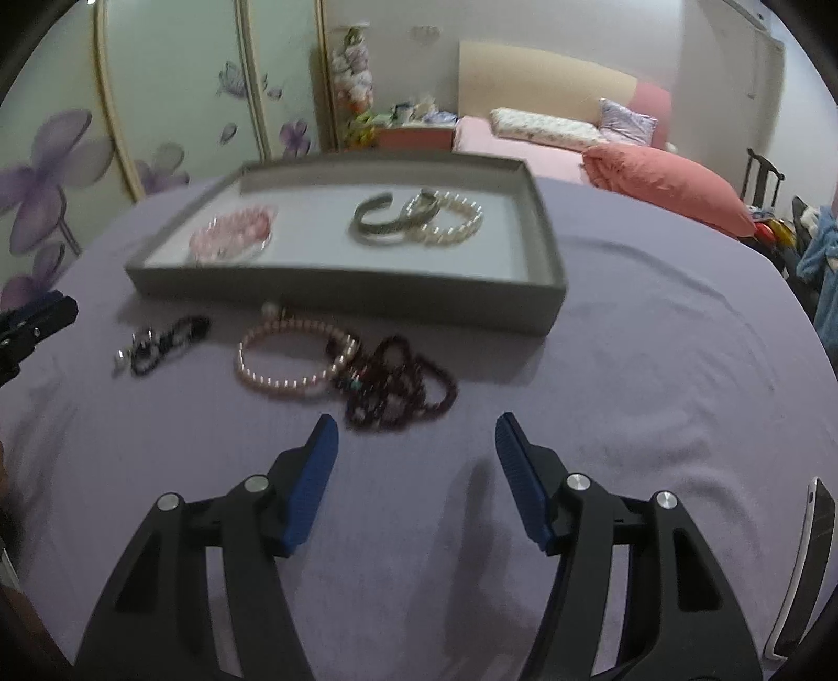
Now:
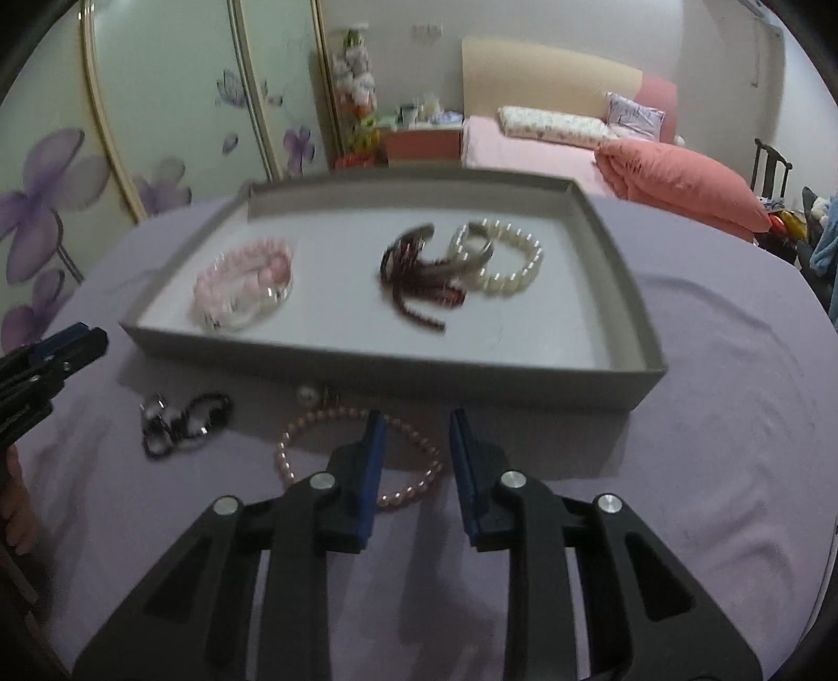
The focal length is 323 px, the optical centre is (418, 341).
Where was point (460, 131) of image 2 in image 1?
[452, 130]
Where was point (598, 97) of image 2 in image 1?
[591, 102]
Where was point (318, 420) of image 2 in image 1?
[274, 330]
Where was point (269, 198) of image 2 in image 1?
[260, 176]
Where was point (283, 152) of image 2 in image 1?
[279, 144]
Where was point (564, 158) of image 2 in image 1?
[552, 159]
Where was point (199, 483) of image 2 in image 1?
[174, 384]
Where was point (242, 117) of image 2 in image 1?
[241, 108]
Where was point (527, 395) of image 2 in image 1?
[442, 308]
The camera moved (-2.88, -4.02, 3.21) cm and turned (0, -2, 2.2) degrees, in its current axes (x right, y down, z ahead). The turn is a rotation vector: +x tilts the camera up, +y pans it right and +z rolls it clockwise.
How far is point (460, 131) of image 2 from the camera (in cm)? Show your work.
In image 1: (452, 130)
Lens distortion: too large to triangulate
Depth ≈ 148.8 cm
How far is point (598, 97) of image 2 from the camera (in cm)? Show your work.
In image 1: (591, 102)
Lens distortion: too large to triangulate
Depth ≈ 130.4 cm
